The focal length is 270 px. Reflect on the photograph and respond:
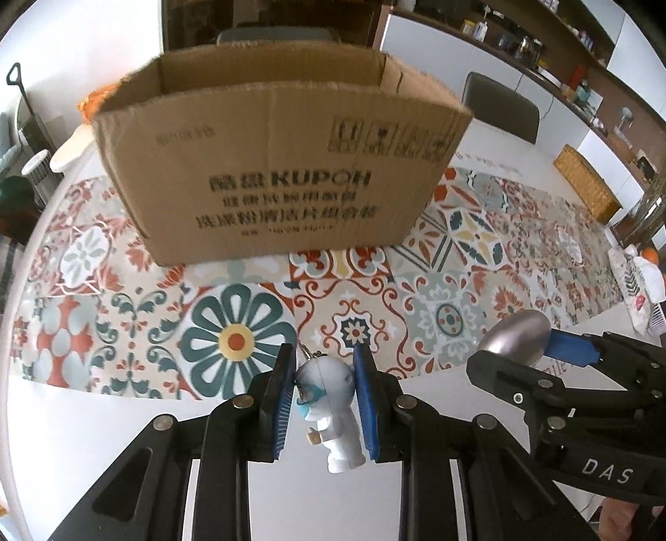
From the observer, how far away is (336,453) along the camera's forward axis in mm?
109

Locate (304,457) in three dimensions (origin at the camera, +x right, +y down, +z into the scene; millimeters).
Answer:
(-18, 125, 149)

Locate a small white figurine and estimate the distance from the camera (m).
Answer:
(332,418), 0.107 m

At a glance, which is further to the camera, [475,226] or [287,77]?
[475,226]

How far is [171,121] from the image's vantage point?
10.3 cm

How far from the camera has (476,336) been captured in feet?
0.728

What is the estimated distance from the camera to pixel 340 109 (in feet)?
0.407

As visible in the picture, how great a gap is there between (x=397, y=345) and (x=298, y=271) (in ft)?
0.335

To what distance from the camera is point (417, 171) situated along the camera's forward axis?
0.569 feet

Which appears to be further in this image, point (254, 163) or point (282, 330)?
point (282, 330)

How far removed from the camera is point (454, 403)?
184mm

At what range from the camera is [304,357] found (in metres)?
0.189

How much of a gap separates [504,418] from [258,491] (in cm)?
21.4

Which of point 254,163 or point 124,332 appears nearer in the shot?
point 254,163

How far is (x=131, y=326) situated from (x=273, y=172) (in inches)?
6.54

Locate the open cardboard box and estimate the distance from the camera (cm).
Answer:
(279,161), 14.6 cm

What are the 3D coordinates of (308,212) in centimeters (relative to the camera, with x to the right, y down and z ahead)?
(-1.8, -4.2, 19.1)

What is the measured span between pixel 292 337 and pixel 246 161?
127 millimetres

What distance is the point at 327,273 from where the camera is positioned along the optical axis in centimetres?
23.1
